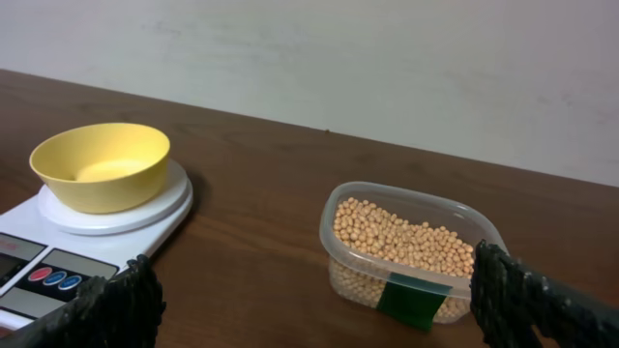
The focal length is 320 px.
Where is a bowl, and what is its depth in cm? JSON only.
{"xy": [100, 163], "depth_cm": 34.3}
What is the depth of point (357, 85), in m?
0.558
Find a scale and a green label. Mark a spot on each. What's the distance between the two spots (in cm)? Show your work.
Scale: pixel (65, 246), depth: about 27.8 cm
Green label: pixel (411, 304), depth: about 25.7 cm
Difference in the image plane: about 30.5 cm
Depth difference = 27.8 - 25.7 = 2.1 cm
Straight-line distance = sqrt(difference in the image plane^2 + depth difference^2) = sqrt(30.5^2 + 2.1^2) = 30.6 cm
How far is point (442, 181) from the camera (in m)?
0.503
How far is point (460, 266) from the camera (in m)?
0.289
